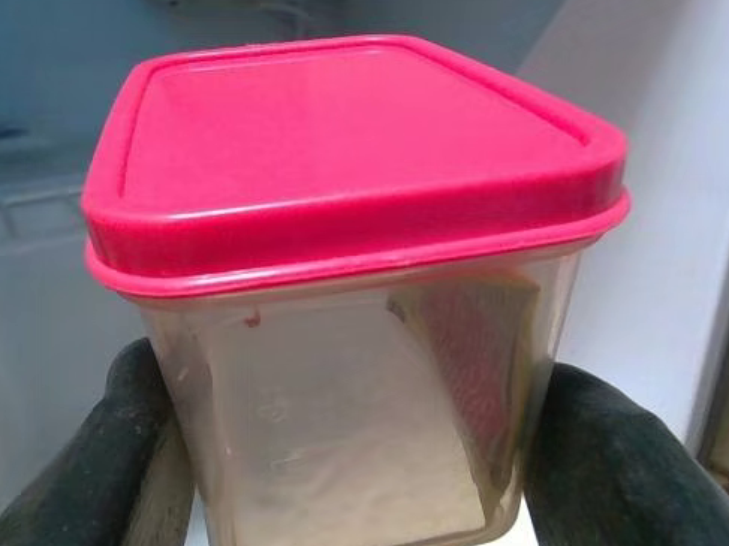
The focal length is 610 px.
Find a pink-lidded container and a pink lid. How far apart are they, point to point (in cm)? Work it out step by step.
Pink-lidded container: at (343, 226), depth ≈ 6.3 cm
Pink lid: at (283, 163), depth ≈ 7.2 cm
Difference across the image ≈ 1.1 cm
Depth difference = 7.2 - 6.3 = 0.9 cm
Distance = sqrt(difference across the image^2 + depth difference^2) = sqrt(1.1^2 + 0.9^2) = 1.4 cm
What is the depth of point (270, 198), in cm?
6.3
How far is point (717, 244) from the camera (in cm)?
30.1
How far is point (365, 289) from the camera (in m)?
0.067
